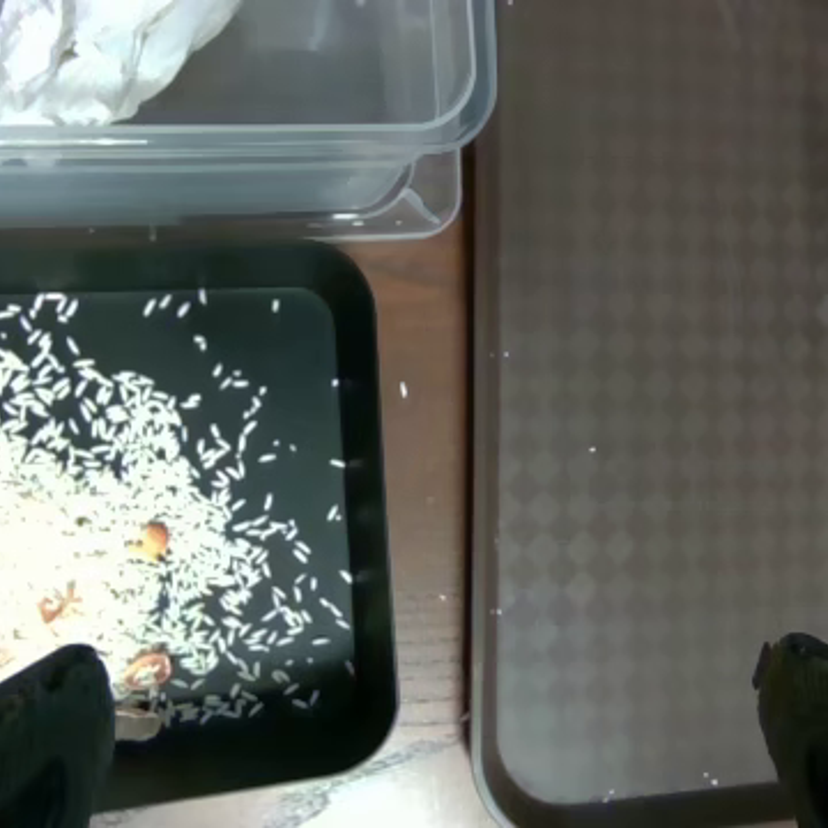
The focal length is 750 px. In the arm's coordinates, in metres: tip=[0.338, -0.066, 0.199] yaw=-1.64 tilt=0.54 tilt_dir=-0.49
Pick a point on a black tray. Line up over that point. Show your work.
Black tray: at (302, 346)
Where the gripper would land: (303, 518)
Offset right in the image ≈ -0.001 m
Offset up in the image ≈ 0.068 m
Image right, in the arm's axes = (cos(yaw), sin(yaw)) = (cos(-1.64), sin(-1.64)) = (-0.069, -0.998)
Image up, in the arm's axes = (-sin(yaw), cos(yaw)) = (0.998, -0.069)
Move = offset right · image right + offset up · image up = -0.001 · (-0.069, -0.998) + 0.068 · (0.998, -0.069) = (0.068, -0.004) m
Target = tip + move = (0.338, -0.066) + (0.068, -0.004) = (0.406, -0.070) m
Length of the move = √(0.068² + (-0.004)²) = 0.068 m
Lined up before the move (within 0.02 m)? 0.068 ≥ 0.02, so no
